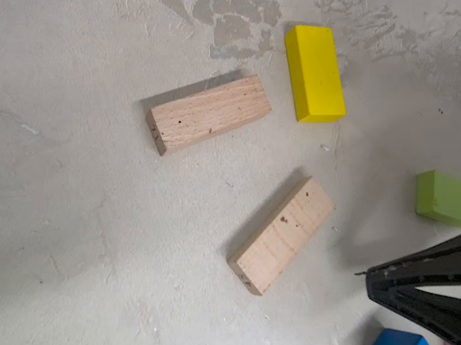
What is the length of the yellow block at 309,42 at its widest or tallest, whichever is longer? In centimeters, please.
6.5 cm
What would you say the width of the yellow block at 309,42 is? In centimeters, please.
3.4 cm
